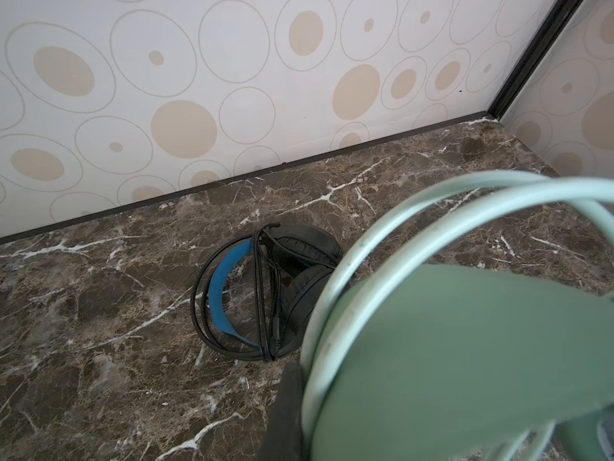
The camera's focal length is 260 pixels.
whats closer to the camera the surface at x=437, y=30 or the surface at x=446, y=138 -> surface at x=437, y=30
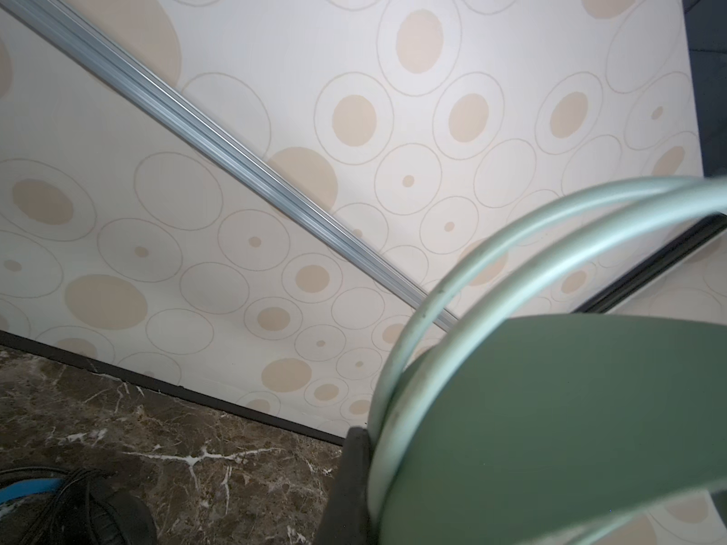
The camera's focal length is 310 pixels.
whats closer to the camera the surface at x=181, y=280 or the surface at x=308, y=477 -> surface at x=181, y=280
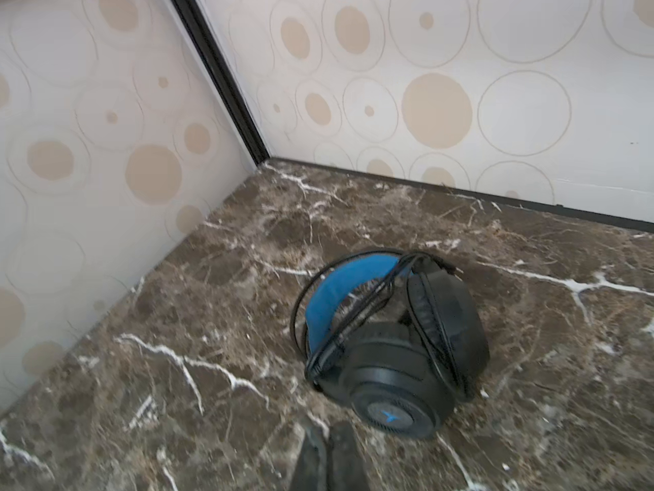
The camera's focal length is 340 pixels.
whats closer to the camera the surface at x=593, y=282 or the surface at x=445, y=255 -> surface at x=593, y=282
